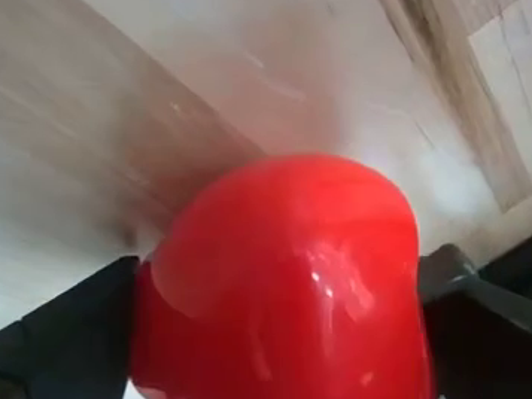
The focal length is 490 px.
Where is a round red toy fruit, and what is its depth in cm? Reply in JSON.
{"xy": [282, 358], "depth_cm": 7.7}
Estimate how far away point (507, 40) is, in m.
0.10
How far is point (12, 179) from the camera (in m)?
0.09
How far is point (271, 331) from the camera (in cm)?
7.8
